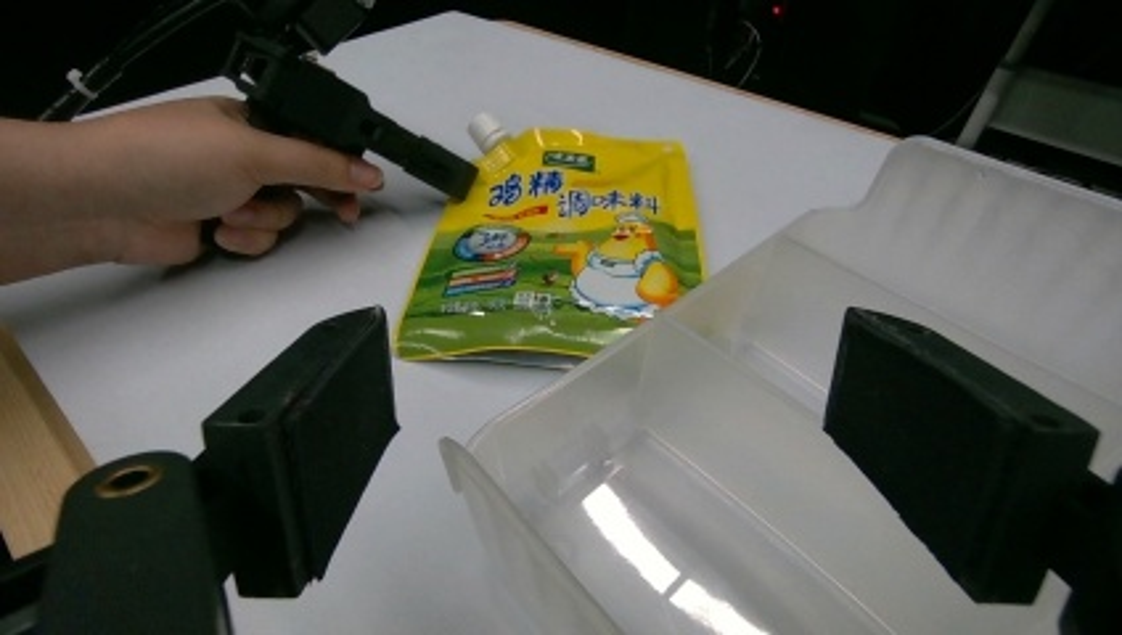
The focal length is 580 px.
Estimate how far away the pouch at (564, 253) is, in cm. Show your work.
Physical span ≈ 15.4 cm
Edges: (431, 237), (704, 271)
Apparent span = √((704 − 431)² + (271 − 237)²) = 275 px
Depth = focal length × physical span ÷ apparent span = 580 × 15.4 ÷ 275 = 32.5 cm
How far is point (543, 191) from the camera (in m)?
0.34
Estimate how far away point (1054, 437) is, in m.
0.06
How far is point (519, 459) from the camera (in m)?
0.19
